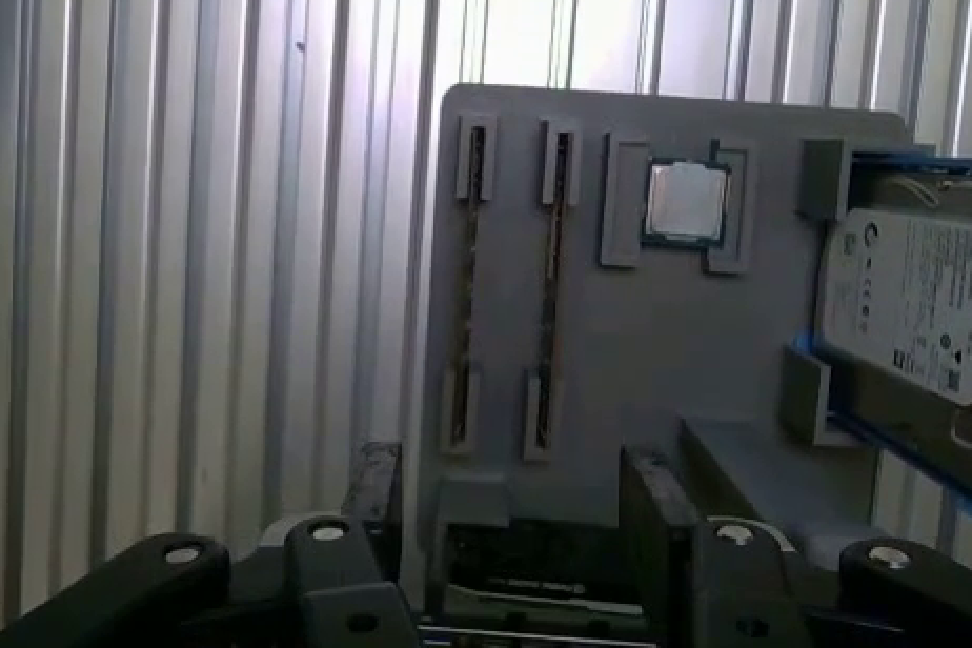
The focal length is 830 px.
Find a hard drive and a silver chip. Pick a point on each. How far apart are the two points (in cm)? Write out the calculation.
Hard drive: pixel (935, 316), depth ~ 28.2 cm
Silver chip: pixel (689, 205), depth ~ 35.5 cm
Gap in the image plane ~ 7.4 cm
Depth gap = 35.5 - 28.2 = 7.3 cm
Distance = sqrt(gap in the image plane**2 + depth gap**2) = sqrt(7.4**2 + 7.3**2) = 10.4 cm
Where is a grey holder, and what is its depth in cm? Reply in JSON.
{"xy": [621, 371], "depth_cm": 37.2}
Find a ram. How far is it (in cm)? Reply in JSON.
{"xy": [548, 285], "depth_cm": 36.7}
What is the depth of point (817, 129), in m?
0.364
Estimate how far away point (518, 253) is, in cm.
36.9
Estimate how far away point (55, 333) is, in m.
0.379
